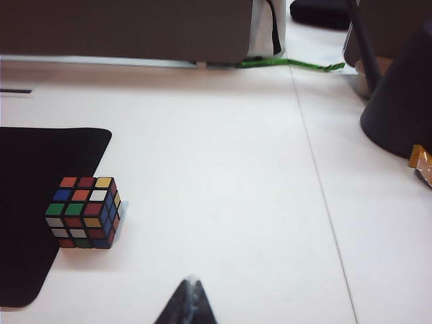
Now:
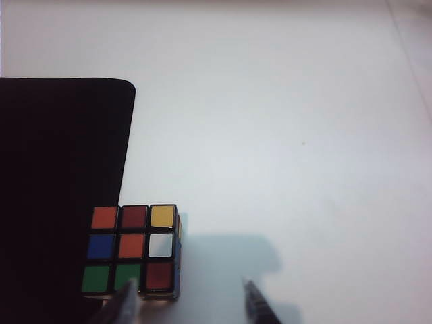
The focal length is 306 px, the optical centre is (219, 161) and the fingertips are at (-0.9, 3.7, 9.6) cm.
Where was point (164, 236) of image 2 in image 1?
[101, 191]
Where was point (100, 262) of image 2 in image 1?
[59, 202]
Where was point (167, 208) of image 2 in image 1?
[106, 178]
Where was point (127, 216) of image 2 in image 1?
[82, 181]
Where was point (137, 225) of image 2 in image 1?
[87, 185]
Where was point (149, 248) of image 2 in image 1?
[91, 196]
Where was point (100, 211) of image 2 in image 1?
[67, 178]
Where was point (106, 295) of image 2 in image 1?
[59, 218]
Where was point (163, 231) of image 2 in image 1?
[101, 189]
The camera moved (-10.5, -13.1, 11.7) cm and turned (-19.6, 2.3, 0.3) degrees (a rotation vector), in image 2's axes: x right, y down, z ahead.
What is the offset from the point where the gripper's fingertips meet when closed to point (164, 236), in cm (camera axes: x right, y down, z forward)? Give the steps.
Match in image 1: (101, 191)
Lens distortion: small
Without the rotation = (101, 191) rotated by (19.6, -2.3, -0.3) degrees = (83, 85)
Parallax in y = 85 - 236 = -151 px
Pixels from centre = 85 - 161 = -76 px
Depth = (focal length · move down - pixels from centre · move ahead) / parallax = (306 · (-13.1) - (-76) · 11.7) / (-151) = (-4008.6 - (-889.2)) / (-151) = -3119.4 / (-151) = 20.7 cm
Right of the camera = (x - centre x) · depth / focal length = (164 - 219) · 20.7 / 306 = -3.7 cm
Down from the camera = (y - centre y) · depth / focal length = (236 - 161) · 20.7 / 306 = 5.1 cm
Offset = (right, down, depth) - fingertips = (-3.7, 5.1, 20.7) - (-0.9, 3.7, 9.6) = (-2.8, 1.4, 11.1) cm
Between the fingers? no
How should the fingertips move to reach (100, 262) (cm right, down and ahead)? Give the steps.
Match in image 1: (59, 202)
Lens distortion: small
Without the rotation = (59, 202) rotated by (19.6, -2.3, -0.3) degrees = (41, 97)
Parallax in y = 97 - 262 = -165 px
Pixels from centre = 97 - 161 = -64 px
Depth = (focal length · move down - pixels from centre · move ahead) / parallax = (306 · (-13.1) - (-64) · 11.7) / (-165) = (-4008.6 - (-748.8)) / (-165) = -3259.8 / (-165) = 19.8 cm
Right of the camera = (x - centre x) · depth / focal length = (100 - 219) · 19.8 / 306 = -7.7 cm
Down from the camera = (y - centre y) · depth / focal length = (262 - 161) · 19.8 / 306 = 6.5 cm
Offset = (right, down, depth) - fingertips = (-7.7, 6.5, 19.8) - (-0.9, 3.7, 9.6) = (-6.8, 2.8, 10.2) cm
Between the fingers? no
